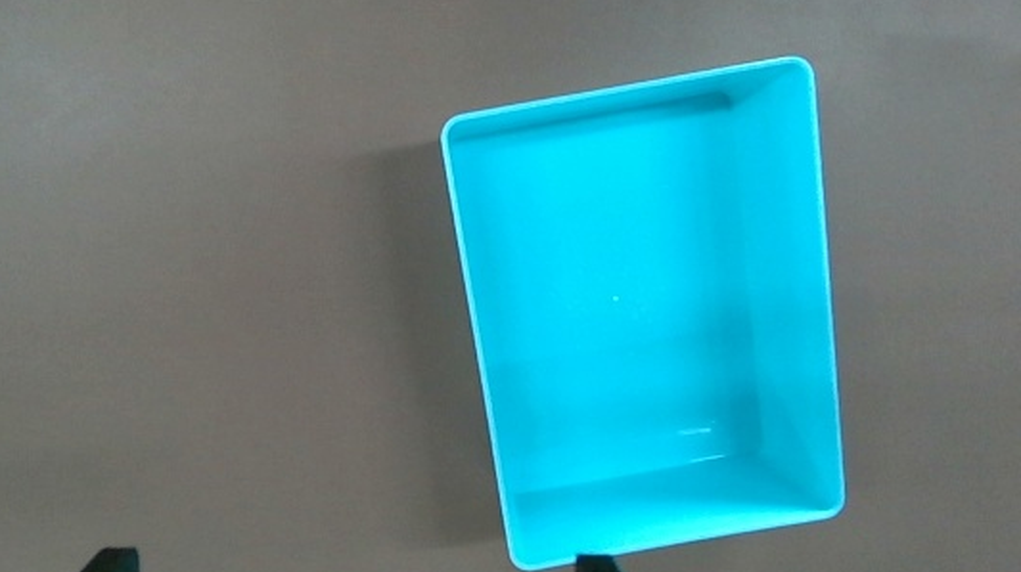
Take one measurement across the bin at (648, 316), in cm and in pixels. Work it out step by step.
Actual size ≈ 26.0 cm
Edges: (476, 345), (831, 285)
Size in pixels = √((831 − 476)² + (345 − 285)²) = 360 px
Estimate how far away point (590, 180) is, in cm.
58.2
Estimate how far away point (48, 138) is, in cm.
56.9
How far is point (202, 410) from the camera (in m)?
0.61
